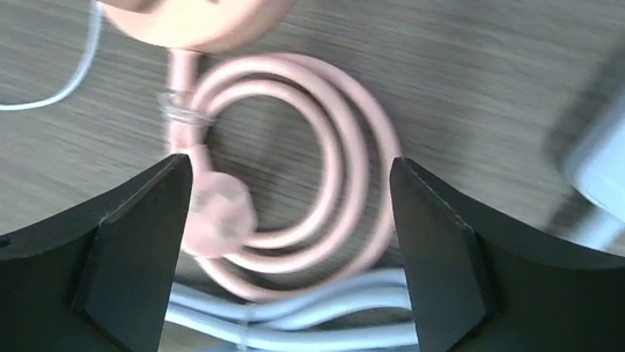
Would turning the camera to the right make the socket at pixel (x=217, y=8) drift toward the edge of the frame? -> yes
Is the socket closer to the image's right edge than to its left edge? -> no
